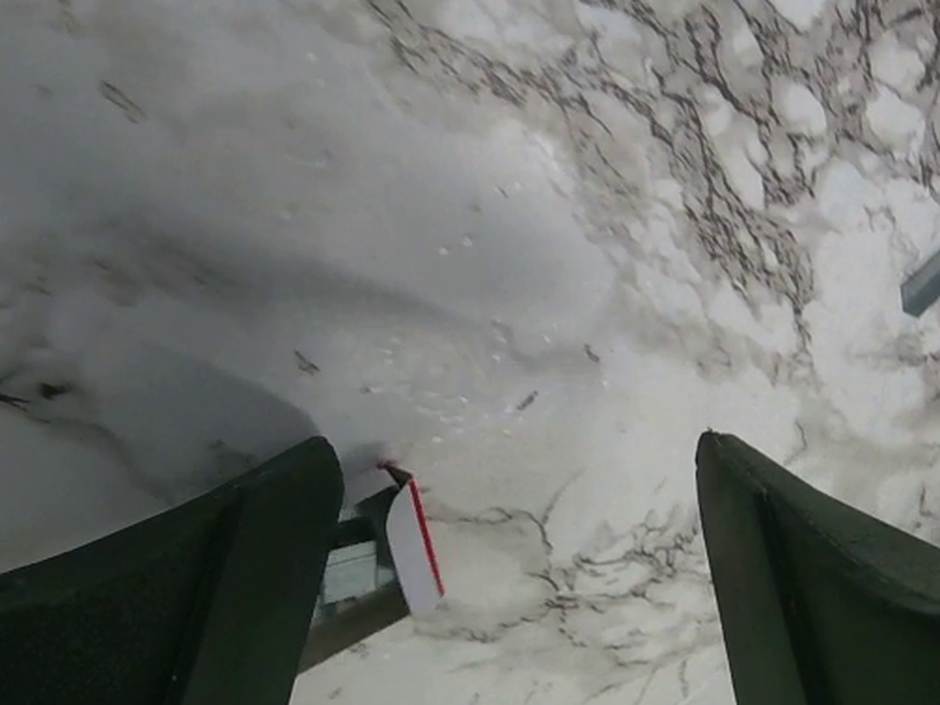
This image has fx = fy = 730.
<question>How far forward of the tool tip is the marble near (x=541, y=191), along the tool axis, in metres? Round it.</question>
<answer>0.04 metres</answer>
